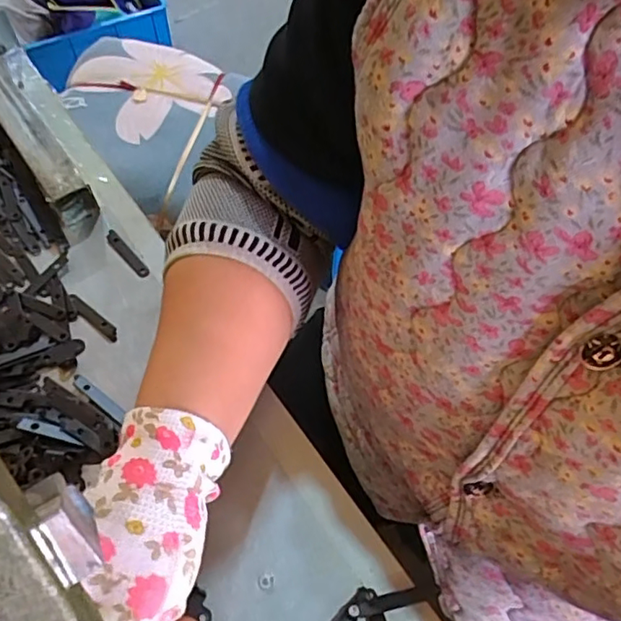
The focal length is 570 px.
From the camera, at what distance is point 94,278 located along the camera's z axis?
42.8 cm

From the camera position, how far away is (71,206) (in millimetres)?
451

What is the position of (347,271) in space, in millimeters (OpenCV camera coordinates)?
(22, -23, 332)

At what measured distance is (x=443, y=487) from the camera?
32.8 cm

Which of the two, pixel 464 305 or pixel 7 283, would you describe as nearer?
pixel 464 305

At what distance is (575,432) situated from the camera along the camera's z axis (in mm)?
239

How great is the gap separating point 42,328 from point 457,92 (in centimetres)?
32.1

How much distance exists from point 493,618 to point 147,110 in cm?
81.4

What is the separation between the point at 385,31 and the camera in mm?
220

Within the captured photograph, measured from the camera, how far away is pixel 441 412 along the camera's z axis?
11.67 inches

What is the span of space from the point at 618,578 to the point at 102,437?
292 mm

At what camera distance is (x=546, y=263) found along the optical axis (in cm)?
22.3

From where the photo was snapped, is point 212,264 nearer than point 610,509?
No

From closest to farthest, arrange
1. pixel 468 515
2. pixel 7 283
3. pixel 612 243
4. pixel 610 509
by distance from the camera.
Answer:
pixel 612 243, pixel 610 509, pixel 468 515, pixel 7 283

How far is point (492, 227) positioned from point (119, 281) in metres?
0.293

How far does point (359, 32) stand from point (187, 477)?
201 mm

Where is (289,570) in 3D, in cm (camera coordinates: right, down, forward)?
(-1.2, 14.8, 32.3)

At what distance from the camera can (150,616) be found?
0.716 feet

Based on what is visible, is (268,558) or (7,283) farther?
(7,283)

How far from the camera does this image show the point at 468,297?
9.77 inches

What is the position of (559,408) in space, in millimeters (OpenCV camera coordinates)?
(107, 42, 245)

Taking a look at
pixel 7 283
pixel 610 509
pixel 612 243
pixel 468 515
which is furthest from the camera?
pixel 7 283

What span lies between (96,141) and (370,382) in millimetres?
706
